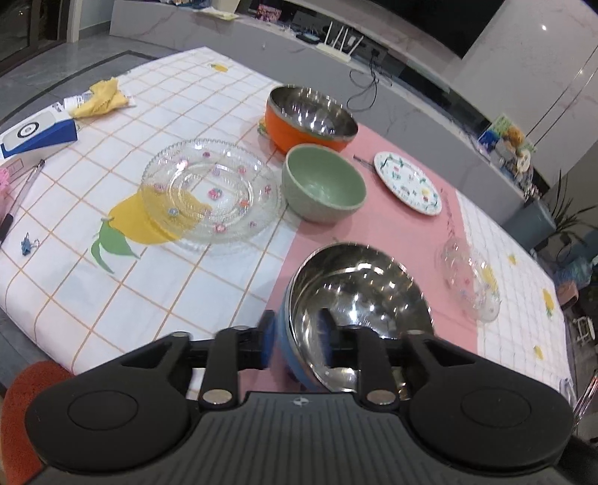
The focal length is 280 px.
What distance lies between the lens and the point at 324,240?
305 mm

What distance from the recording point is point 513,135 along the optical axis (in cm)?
122.0

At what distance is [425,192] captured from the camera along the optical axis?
0.457m

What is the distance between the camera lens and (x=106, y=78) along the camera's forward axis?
0.931 meters

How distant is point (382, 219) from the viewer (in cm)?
36.7

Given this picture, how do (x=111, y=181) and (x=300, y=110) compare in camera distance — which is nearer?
(x=111, y=181)

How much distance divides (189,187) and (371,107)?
4.392 ft

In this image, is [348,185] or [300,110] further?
[300,110]

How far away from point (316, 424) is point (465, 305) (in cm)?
37.8

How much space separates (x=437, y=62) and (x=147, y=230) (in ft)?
5.572

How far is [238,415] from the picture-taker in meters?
0.053

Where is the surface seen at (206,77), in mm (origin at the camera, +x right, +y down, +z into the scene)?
(-169, -314, 418)

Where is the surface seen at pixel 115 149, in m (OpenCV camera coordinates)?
(-0.215, -0.117, 0.259)

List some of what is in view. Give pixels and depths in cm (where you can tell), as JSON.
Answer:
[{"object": "orange bowl", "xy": [310, 115], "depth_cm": 36.0}, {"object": "blue bowl", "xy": [355, 294], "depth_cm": 20.8}, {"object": "glass plate", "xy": [210, 190]}, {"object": "glass dish", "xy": [468, 283]}, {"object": "green bowl", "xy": [323, 183], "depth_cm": 32.9}]

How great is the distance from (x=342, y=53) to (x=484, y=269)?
1.397m

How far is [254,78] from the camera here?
47.6cm

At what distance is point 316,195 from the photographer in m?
0.329

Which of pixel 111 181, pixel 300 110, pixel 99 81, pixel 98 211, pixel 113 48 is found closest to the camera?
pixel 98 211
